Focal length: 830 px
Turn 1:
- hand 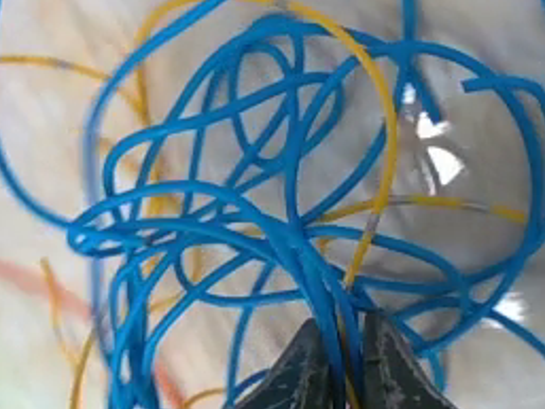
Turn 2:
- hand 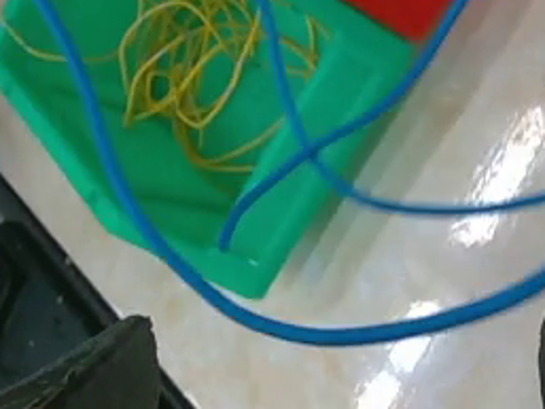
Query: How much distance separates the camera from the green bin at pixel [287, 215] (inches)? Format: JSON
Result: {"answer_in": 12.9}
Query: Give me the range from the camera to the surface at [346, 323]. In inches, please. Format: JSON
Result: {"answer_in": 13.4}
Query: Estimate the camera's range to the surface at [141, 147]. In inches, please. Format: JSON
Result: {"answer_in": 15.2}
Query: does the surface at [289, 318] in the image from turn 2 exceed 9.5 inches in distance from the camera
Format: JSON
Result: {"answer": true}
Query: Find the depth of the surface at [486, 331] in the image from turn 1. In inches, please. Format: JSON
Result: {"answer_in": 5.9}
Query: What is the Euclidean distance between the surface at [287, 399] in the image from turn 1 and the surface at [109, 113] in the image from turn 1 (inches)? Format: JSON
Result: {"answer_in": 3.9}
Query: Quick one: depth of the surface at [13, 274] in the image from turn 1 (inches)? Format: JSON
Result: {"answer_in": 9.4}
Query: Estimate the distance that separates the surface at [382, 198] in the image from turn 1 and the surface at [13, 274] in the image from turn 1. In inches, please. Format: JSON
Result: {"answer_in": 5.2}
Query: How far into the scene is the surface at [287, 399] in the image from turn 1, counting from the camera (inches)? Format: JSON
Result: {"answer_in": 4.0}
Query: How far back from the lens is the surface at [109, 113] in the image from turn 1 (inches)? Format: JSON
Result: {"answer_in": 7.3}
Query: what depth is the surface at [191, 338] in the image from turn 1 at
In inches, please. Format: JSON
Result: {"answer_in": 8.1}
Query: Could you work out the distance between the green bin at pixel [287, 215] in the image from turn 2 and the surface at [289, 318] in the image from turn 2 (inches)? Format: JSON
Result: {"answer_in": 2.3}
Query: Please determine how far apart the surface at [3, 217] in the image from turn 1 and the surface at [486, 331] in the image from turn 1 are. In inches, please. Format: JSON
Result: {"answer_in": 5.4}
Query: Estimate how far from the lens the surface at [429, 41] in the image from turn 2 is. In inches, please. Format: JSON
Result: {"answer_in": 13.0}
